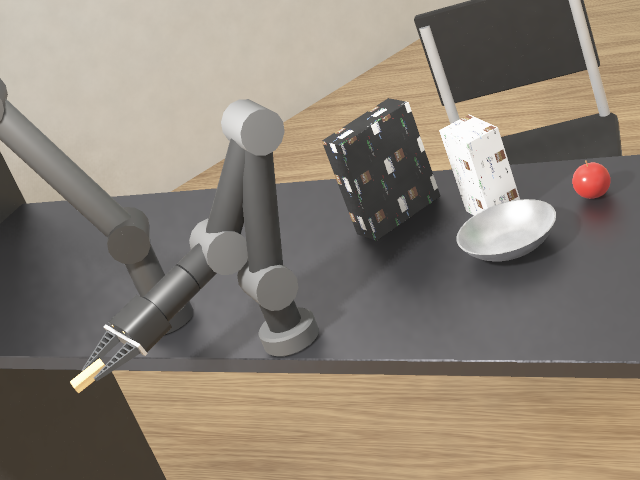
Quick sanity check: the block near (87, 376) more than 3 metres out from the camera? Reply YES or NO. -> NO.
Quick sanity check: the bowl near (507, 230) more than 4 metres out from the camera? Reply YES or NO. -> NO.
Quick sanity check: the box near (479, 164) more than 4 metres out from the camera? Reply YES or NO. -> NO.
Quick sanity check: the point at (116, 267) more than 5 metres out from the camera? Reply YES or NO. -> NO.
Quick sanity check: the point at (549, 205) more than 1.7 metres out from the camera? Reply YES or NO. -> YES.
Quick sanity check: the point at (268, 378) more than 1.8 metres out from the camera? Reply YES or NO. -> YES.
From the viewpoint of this shot, is the point at (329, 410) under 2 metres away? Reply YES or NO. -> NO.
